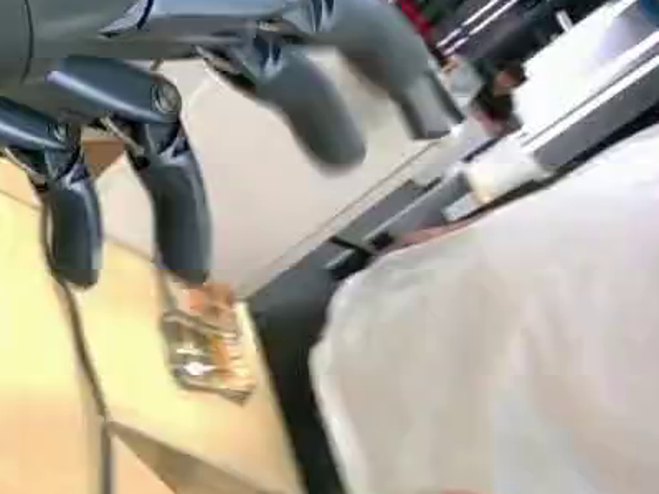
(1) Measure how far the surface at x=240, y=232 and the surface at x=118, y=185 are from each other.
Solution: I get 4 in.
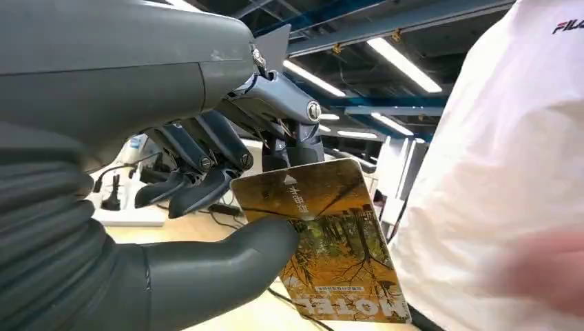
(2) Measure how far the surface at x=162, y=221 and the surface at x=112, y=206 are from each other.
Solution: I get 5 in.
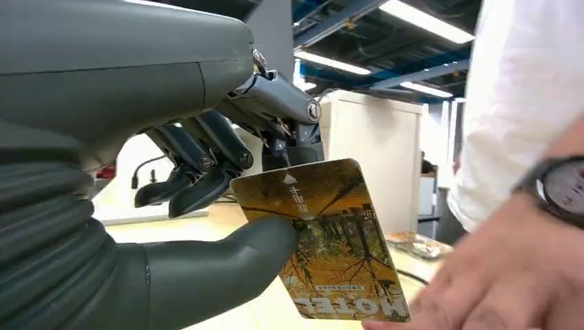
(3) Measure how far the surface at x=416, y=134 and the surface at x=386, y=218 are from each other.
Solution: I get 6 in.
